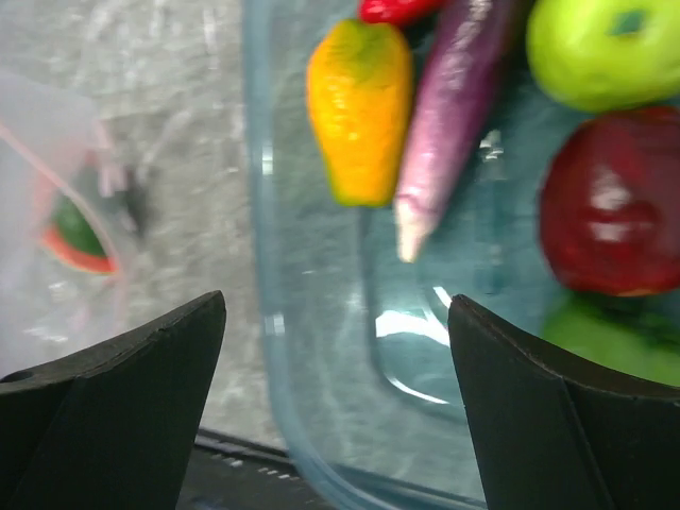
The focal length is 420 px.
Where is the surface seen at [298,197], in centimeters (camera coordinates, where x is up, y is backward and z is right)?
(4.4, -33.1, -4.0)

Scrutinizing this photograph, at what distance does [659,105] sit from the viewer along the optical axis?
0.179 m

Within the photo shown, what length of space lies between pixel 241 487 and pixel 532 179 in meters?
0.386

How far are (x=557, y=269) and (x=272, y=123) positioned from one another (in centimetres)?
23.5

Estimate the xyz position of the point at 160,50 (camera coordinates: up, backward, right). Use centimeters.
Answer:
(18.5, -37.7, -17.1)

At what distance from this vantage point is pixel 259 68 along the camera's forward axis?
1.084 feet

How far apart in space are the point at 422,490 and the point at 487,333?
26.7 centimetres

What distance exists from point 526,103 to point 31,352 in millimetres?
679

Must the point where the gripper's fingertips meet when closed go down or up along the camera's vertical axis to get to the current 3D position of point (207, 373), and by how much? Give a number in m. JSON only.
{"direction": "down", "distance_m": 0.021}

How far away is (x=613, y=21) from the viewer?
16.2 cm

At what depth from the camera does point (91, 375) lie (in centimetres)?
7.8

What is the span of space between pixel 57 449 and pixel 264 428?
34.8 centimetres

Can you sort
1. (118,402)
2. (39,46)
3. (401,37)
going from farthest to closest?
(39,46) > (401,37) > (118,402)

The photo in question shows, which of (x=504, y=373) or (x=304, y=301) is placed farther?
(x=304, y=301)

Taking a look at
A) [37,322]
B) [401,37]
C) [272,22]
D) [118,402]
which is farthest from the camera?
[37,322]

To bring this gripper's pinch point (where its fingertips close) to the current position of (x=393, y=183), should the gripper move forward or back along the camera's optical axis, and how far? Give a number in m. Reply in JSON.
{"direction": "forward", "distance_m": 0.106}

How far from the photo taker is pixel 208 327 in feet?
0.447

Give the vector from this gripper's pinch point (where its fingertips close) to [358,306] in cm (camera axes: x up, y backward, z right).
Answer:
(-2.3, -17.1, 1.3)

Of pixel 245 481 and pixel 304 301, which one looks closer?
pixel 304 301

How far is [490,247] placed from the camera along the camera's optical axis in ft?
0.879

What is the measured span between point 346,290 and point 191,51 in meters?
0.248

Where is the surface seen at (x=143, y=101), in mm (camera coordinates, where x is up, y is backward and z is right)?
(145, -397, -196)

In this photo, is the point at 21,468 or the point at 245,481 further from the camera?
the point at 245,481

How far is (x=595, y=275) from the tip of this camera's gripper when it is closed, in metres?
0.122

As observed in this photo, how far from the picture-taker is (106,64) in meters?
0.414

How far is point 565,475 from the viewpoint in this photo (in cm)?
7.0

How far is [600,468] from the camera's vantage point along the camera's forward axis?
0.200ft
